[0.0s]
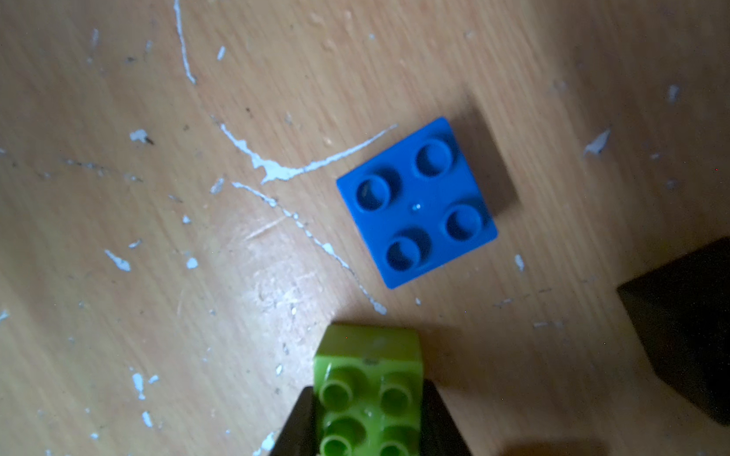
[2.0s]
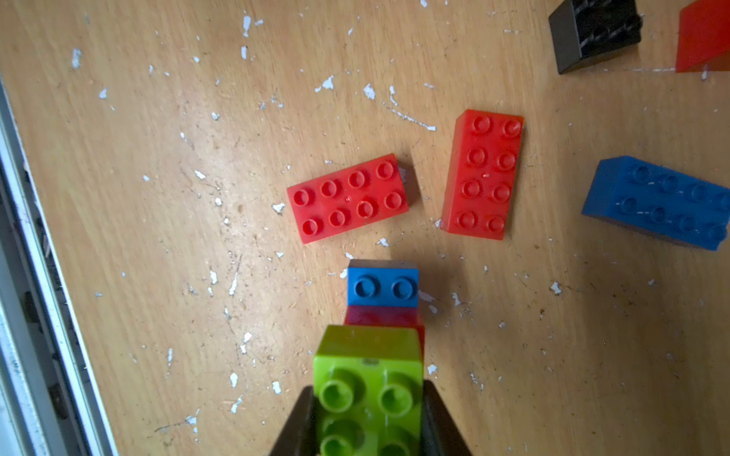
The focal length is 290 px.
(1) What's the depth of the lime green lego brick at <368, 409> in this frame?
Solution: It's about 0.080m away.
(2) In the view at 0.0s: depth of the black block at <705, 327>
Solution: Roughly 0.072m.
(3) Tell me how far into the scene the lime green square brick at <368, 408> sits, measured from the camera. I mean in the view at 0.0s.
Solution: Close to 0.083m.
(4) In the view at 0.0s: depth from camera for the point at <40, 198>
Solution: Close to 0.109m.
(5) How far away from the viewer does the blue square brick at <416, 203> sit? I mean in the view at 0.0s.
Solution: It's 0.074m away.
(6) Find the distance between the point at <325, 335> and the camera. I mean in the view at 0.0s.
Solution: Approximately 0.094m.
